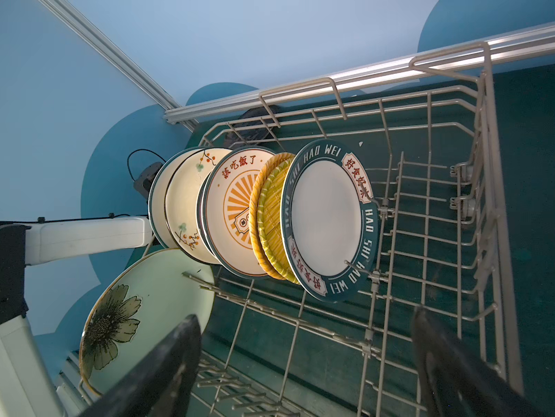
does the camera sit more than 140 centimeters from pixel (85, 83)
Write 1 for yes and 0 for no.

0

